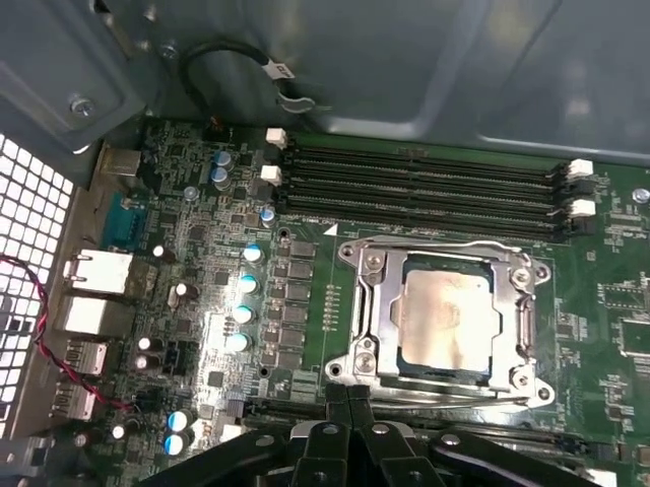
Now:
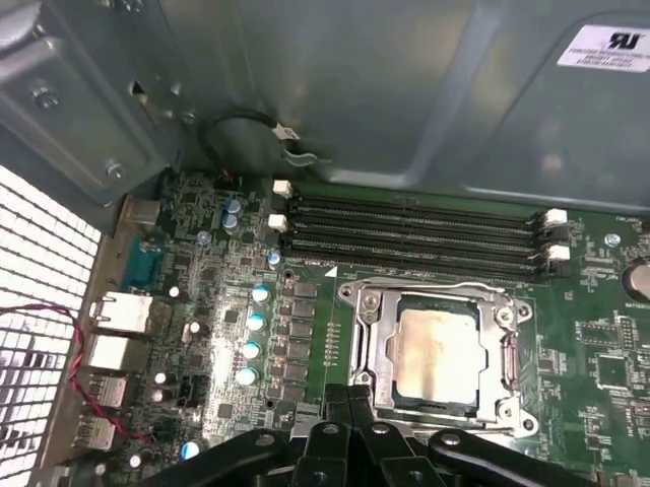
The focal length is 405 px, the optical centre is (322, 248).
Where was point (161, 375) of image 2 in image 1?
[146, 341]
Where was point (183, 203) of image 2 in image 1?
[168, 156]
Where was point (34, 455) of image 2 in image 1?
[3, 424]
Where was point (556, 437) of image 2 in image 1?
[574, 407]
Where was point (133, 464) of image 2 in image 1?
[116, 435]
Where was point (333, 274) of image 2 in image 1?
[333, 232]
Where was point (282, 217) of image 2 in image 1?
[276, 169]
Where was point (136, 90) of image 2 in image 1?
[99, 8]
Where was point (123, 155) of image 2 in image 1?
[91, 91]
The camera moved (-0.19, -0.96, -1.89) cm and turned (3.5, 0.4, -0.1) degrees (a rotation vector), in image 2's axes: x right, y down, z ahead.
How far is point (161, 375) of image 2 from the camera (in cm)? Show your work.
In image 1: (146, 341)
Lens distortion: small
Corrected for the turn = (146, 341) rotated by (-3.5, -0.4, 0.1) degrees = (140, 367)
Parallax in x = 140 - 161 = -21 px
Pixels from centre = 140 - 322 = -182 px
Depth = (focal length * move right - pixels from centre * move ahead) / parallax = (405 * (-0.19) - (-182) * (-1.89)) / (-21) = (-76.95 - 343.98) / (-21) = -420.93 / (-21) = 20.0 cm
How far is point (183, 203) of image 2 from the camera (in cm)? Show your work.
In image 1: (168, 156)
Lens distortion: small
Corrected for the turn = (168, 156) rotated by (-3.5, -0.4, 0.1) degrees = (167, 181)
Parallax in y = 181 - 203 = -22 px
Pixels from centre = 181 - 248 = -67 px
Depth = (focal length * move down - pixels from centre * move ahead) / parallax = (405 * (-0.96) - (-67) * (-1.89)) / (-22) = (-388.8 - 126.63) / (-22) = -515.43 / (-22) = 23.4 cm
